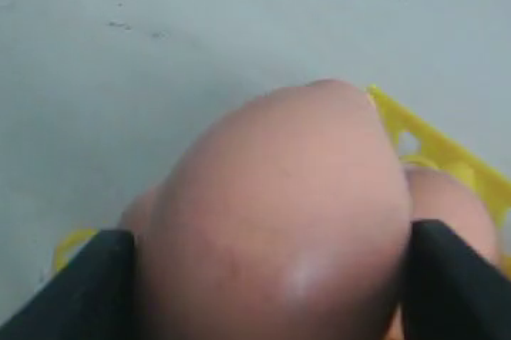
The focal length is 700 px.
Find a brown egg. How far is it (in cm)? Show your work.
Pixel: (272, 243)
Edges: (138, 264), (400, 264)
Size in the image = 400 - 138 = 262 px
Real size ≈ 4.2 cm
Distance = focal length * real size / size in the image = 700 * 4.2 / 262 = 11.2 cm
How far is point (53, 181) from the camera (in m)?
0.303
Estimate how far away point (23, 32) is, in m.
0.384
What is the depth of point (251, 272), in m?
0.102
